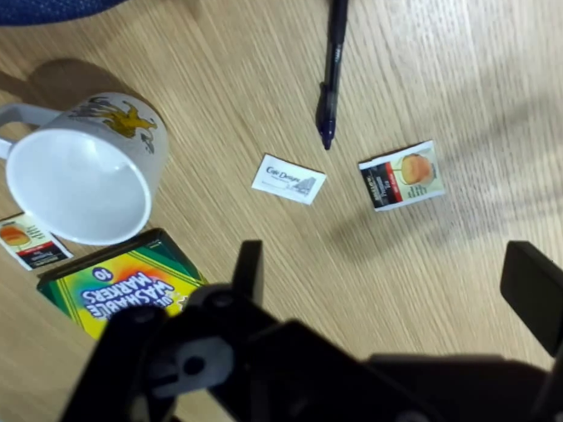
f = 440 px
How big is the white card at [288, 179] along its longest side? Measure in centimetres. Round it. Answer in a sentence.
Tip to tip, the white card at [288, 179] measures about 6 cm.
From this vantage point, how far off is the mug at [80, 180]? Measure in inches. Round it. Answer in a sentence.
Looking through the camera, the mug at [80, 180] is about 14 in away.
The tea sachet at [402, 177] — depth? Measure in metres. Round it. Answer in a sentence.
The tea sachet at [402, 177] appears at a camera distance of 0.39 m.
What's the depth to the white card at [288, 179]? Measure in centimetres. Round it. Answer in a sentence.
From the viewpoint of this photo, the white card at [288, 179] is 40 cm away.
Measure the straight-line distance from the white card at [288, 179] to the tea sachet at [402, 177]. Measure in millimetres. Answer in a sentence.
The real-world distance between the white card at [288, 179] and the tea sachet at [402, 177] is approximately 101 mm.
